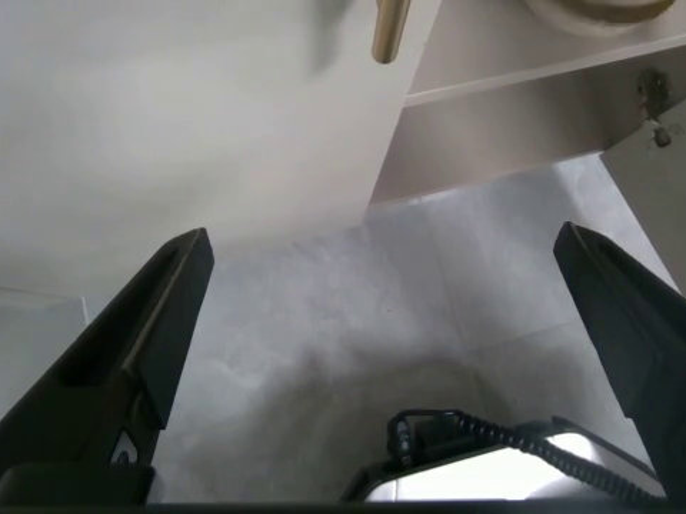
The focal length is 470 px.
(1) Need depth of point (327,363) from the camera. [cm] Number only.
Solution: 72.8
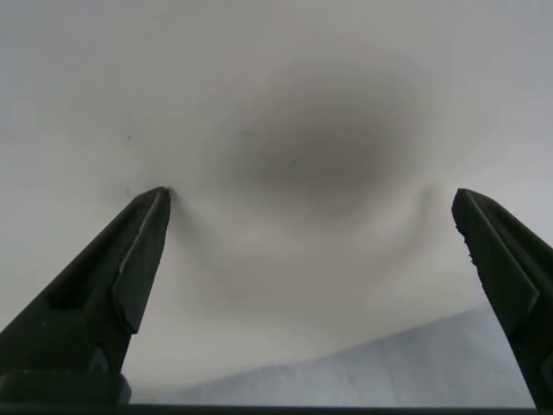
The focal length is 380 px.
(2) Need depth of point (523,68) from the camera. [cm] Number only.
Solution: 11.2
